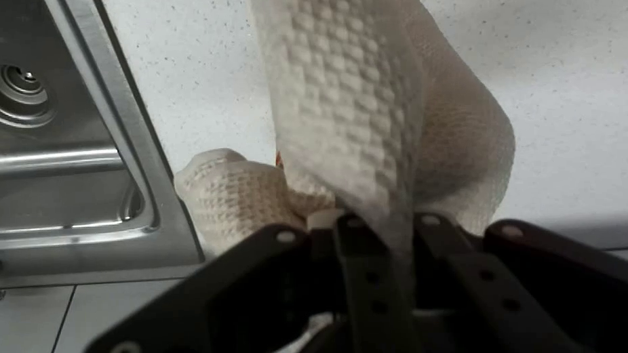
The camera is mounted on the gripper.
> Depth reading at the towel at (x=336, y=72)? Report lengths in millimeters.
134 mm
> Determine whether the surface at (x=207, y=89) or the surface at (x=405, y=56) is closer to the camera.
the surface at (x=405, y=56)
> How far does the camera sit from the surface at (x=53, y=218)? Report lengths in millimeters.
649 mm
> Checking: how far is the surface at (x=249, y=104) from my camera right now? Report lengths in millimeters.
493 mm
